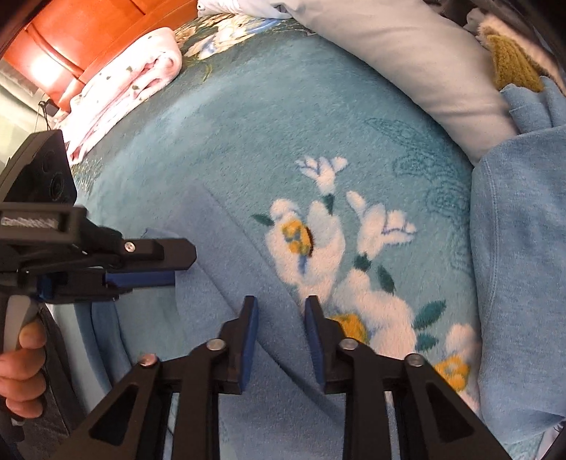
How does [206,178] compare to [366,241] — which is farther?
[206,178]

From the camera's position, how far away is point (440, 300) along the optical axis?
10.3 centimetres

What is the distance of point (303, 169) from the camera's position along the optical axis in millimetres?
153

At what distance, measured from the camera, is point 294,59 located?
0.204m

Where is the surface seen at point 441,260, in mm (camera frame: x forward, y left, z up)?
(110, -95, -16)

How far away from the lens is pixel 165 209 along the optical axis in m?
0.172

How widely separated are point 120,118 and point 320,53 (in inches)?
12.41

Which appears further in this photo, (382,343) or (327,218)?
(327,218)

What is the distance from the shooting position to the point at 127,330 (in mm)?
140

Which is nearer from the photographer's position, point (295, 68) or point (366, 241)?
point (366, 241)

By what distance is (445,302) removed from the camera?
10.1cm

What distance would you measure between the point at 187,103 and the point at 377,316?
0.939ft

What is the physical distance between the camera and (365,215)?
13.2cm

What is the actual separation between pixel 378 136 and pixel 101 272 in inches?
7.96

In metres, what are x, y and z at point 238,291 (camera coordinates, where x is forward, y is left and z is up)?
(0.131, 0.027, -0.037)

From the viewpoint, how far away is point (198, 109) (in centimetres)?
21.2

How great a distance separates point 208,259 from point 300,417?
0.116m

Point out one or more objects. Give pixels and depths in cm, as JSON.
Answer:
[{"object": "bed blanket", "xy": [243, 121], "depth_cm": 18.5}]
